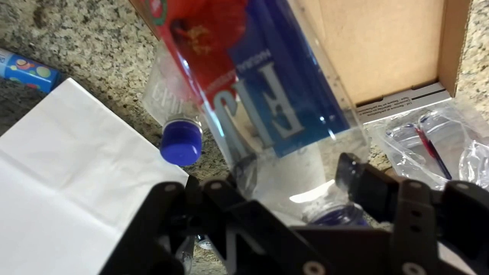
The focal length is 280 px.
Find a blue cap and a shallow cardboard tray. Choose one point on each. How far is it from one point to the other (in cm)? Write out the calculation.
Blue cap: at (181, 143), depth ≈ 20.8 cm
Shallow cardboard tray: at (382, 49), depth ≈ 37.9 cm
Offset in the image plane ≈ 26.3 cm
Depth offset = 37.9 - 20.8 = 17.1 cm
Straight-line distance = sqrt(offset in the image plane^2 + depth offset^2) = sqrt(26.3^2 + 17.1^2) = 31.4 cm
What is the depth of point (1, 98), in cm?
41.0
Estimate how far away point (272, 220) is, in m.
0.090
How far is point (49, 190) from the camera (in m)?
0.297
